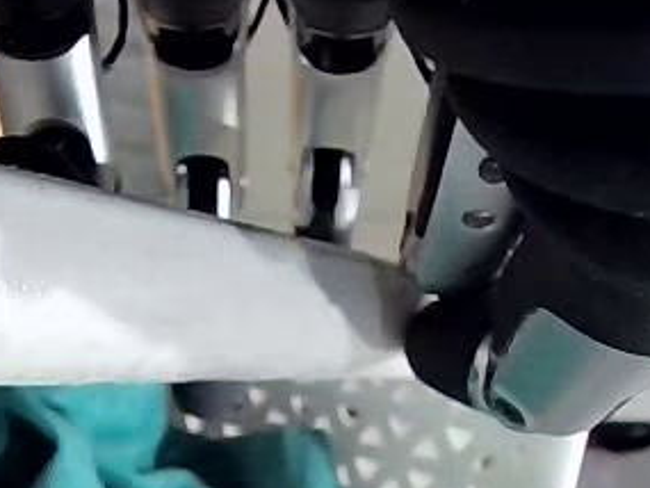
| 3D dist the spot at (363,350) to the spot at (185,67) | 0.06 m |
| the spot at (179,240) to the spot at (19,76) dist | 0.04 m |
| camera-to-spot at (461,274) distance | 0.12 m |
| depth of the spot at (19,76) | 0.11 m |
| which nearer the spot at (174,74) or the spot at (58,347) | the spot at (58,347) |
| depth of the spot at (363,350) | 0.12 m |
